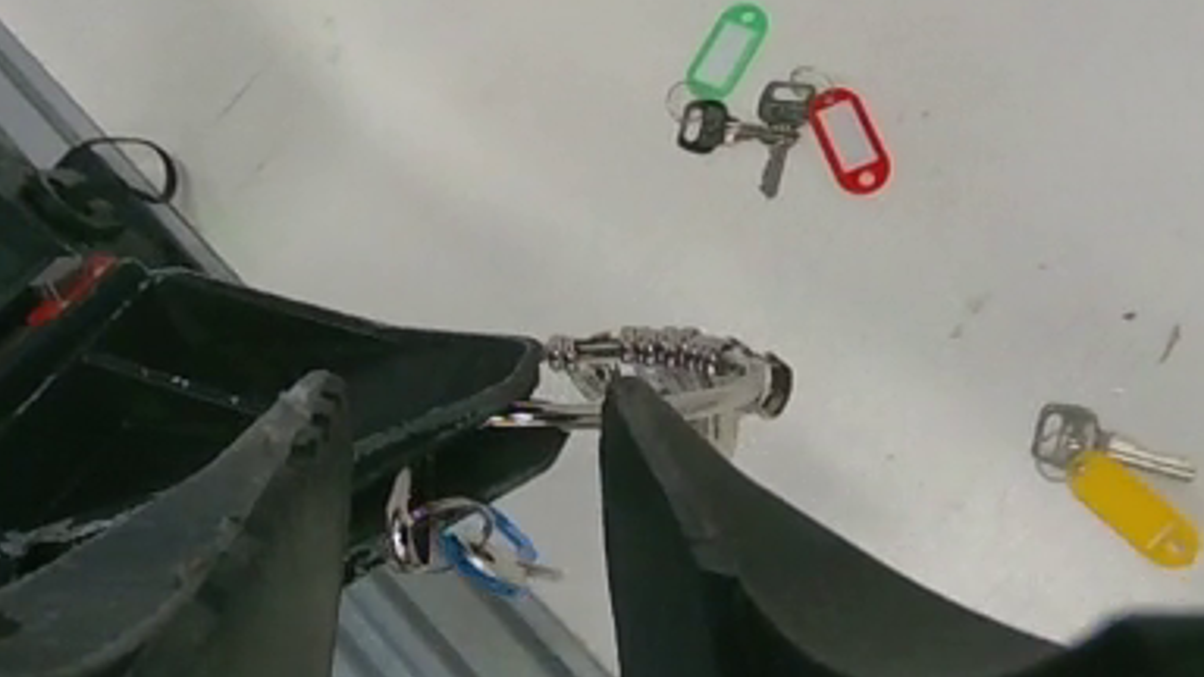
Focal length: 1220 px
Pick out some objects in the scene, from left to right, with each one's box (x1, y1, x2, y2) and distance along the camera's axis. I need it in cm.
key with red tag: [809, 85, 890, 194], 50.7 cm
key with yellow tag: [1032, 404, 1201, 567], 42.9 cm

